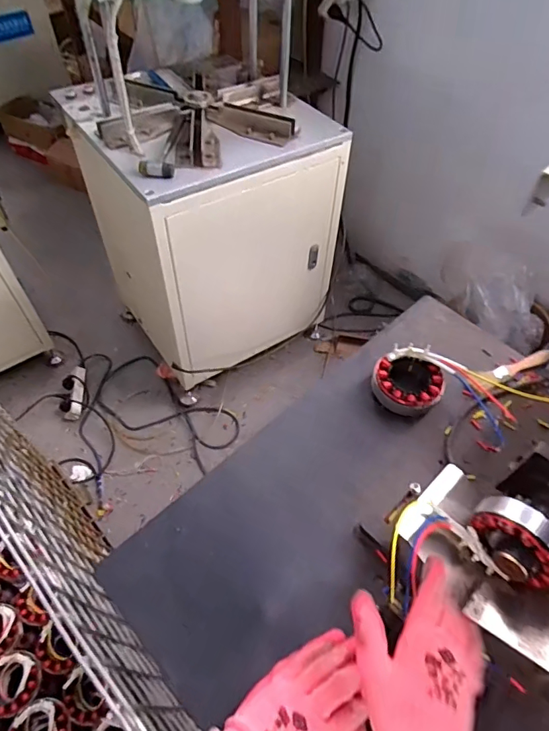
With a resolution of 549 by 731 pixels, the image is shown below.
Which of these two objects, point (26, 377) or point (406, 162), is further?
point (406, 162)

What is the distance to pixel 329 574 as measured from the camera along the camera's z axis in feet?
1.635

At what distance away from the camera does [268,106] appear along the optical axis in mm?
1203

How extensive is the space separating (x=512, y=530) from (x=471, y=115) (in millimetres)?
1508

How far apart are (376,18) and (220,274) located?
91.7 centimetres

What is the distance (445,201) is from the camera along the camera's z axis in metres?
1.702

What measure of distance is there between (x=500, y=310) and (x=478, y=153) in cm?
64.2

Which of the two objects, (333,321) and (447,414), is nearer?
(447,414)

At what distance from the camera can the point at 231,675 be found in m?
0.446

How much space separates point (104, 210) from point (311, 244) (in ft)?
1.877

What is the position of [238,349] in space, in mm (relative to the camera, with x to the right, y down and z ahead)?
(-113, -51, 1482)

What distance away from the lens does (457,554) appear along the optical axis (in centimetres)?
48.8

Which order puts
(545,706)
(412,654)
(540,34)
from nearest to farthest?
(412,654) < (545,706) < (540,34)

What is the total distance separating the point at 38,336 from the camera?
1.509 m

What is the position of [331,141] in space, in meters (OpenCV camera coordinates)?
(0.135, -0.533, 1.127)

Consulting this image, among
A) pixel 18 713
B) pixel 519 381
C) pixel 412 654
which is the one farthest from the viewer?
pixel 18 713

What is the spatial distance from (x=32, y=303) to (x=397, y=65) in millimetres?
1354

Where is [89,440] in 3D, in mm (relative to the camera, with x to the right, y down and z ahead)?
(-574, 233, 1472)

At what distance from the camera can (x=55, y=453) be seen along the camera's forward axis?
1441 mm

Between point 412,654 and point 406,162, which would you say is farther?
point 406,162

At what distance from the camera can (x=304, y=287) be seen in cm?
144.5

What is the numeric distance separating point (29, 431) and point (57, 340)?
334 mm

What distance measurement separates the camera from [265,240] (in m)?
1.232
